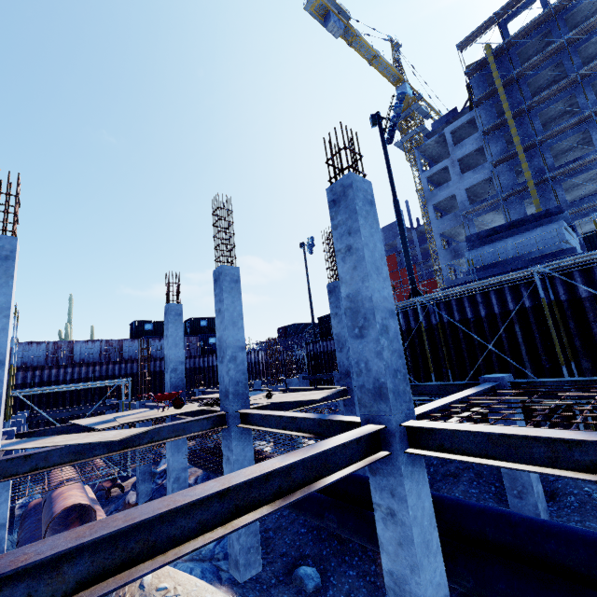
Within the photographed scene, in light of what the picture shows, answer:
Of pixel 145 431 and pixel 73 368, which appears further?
pixel 73 368

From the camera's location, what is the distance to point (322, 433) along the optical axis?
5703mm

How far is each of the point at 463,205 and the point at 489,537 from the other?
3749 centimetres

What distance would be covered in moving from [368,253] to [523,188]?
34.8 metres

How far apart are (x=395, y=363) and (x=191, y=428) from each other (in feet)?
18.2

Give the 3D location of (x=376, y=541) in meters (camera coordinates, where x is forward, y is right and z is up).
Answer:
(6.64, 1.73, -5.41)

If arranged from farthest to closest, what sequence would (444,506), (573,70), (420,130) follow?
(420,130), (573,70), (444,506)

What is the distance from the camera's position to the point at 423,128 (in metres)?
51.3

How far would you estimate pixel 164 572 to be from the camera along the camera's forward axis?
3875 mm

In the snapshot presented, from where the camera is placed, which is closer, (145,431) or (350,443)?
(350,443)

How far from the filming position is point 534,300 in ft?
35.4

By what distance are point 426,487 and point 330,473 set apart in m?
1.76

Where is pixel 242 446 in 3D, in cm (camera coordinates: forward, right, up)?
(793, -147, -393)

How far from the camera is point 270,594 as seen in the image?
302 inches

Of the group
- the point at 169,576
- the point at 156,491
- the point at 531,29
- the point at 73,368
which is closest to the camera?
the point at 169,576

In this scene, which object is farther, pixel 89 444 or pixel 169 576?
pixel 89 444

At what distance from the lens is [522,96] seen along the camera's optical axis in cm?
3130

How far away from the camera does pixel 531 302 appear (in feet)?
35.4

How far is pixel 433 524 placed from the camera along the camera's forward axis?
169 inches

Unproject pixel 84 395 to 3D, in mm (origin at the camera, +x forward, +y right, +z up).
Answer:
(25578, -18344, -8273)

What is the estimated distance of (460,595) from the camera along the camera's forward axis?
6.26m

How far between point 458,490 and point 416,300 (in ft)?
21.7

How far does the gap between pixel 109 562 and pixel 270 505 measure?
1.41 metres
